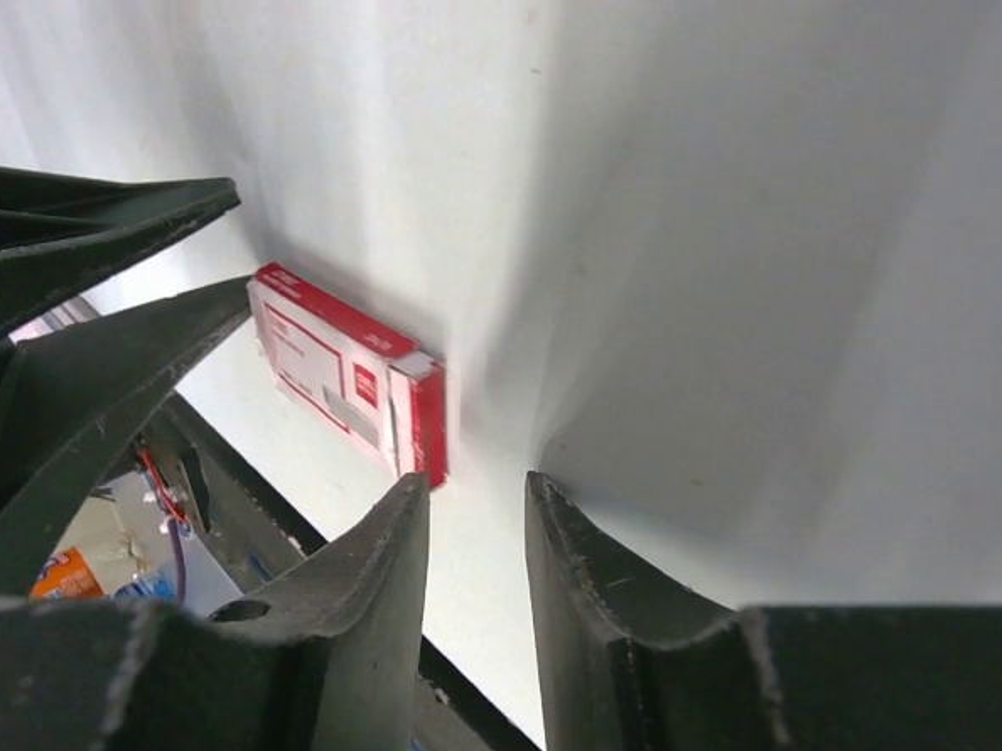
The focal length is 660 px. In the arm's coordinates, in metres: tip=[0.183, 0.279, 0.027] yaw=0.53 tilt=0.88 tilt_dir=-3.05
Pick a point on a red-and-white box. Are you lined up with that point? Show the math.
Red-and-white box: pixel (336, 358)
Where the gripper would land if it went straight down: (506, 466)
Error right in the picture ≈ -0.054 m
Error up in the picture ≈ 0.013 m
Picture right, in the arm's axes = (cos(yaw), sin(yaw)) = (cos(0.53), sin(0.53)) = (0.863, 0.506)
Picture up, in the arm's axes = (-sin(yaw), cos(yaw)) = (-0.506, 0.863)
Move = error right × picture right + error up × picture up = -0.054 × (0.863, 0.506) + 0.013 × (-0.506, 0.863) = (-0.053, -0.016) m
Target = tip + move = (0.183, 0.279) + (-0.053, -0.016) = (0.130, 0.263) m
Distance to move = √((-0.053)² + (-0.016)²) = 0.055 m
Lined up (within 0.02 m)? 0.055 ≥ 0.02, so no
